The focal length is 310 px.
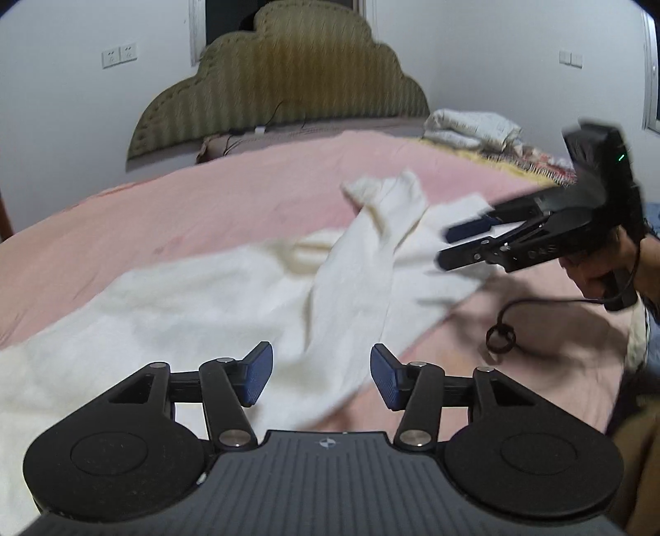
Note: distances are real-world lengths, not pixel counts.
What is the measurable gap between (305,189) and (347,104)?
4.693 feet

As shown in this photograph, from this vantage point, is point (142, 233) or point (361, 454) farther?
point (142, 233)

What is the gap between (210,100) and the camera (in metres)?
1.159

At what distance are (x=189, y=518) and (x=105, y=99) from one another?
1.490 metres

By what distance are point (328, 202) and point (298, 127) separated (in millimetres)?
1215

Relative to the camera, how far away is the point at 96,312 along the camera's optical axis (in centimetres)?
18.7

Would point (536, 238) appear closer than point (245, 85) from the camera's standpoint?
Yes

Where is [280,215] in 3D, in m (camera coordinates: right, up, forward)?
(-0.053, 0.069, 0.347)

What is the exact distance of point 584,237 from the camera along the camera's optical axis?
0.152 meters

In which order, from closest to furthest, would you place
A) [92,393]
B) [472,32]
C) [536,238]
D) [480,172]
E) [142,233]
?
[92,393], [536,238], [142,233], [480,172], [472,32]

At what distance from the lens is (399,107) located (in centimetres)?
176.6

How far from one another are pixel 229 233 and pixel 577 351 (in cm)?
35.5

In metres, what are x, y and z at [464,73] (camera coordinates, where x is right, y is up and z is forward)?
(0.948, 1.384, 1.610)

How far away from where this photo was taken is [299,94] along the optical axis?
137.2cm

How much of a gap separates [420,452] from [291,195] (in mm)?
376

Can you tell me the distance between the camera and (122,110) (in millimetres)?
970

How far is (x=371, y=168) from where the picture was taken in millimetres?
495

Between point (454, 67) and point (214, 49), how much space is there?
5.170 feet

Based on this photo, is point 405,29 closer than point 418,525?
No

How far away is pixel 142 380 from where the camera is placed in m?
0.082

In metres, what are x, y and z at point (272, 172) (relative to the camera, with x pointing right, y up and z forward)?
(-0.090, 0.172, 0.490)

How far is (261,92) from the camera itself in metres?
1.269

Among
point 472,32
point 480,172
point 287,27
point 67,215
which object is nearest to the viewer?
point 67,215
